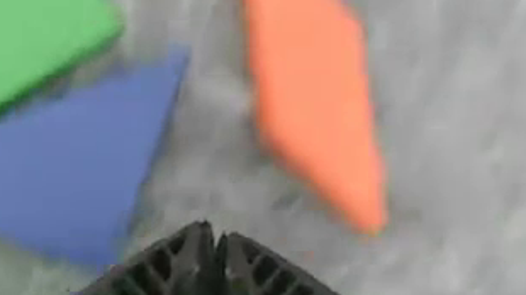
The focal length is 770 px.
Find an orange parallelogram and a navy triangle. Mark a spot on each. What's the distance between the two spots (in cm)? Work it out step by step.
Orange parallelogram: at (311, 70), depth: about 17.3 cm
Navy triangle: at (41, 166), depth: about 14.5 cm
Offset in the image plane: about 5.7 cm
Depth offset = 17.3 - 14.5 = 2.8 cm
Total distance = sqrt(offset in the image plane^2 + depth offset^2) = sqrt(5.7^2 + 2.8^2) = 6.4 cm
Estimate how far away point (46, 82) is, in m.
0.151
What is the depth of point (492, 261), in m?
0.194
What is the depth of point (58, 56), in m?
0.149
